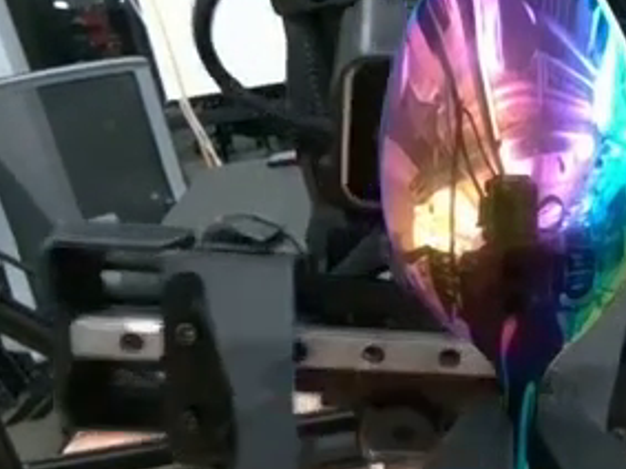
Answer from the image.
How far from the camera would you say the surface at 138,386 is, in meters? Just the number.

0.209

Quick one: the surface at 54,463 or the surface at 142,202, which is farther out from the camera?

surface at 142,202

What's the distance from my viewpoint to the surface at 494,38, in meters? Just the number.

0.092

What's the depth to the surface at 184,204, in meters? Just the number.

1.265

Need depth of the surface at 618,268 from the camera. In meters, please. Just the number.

0.091

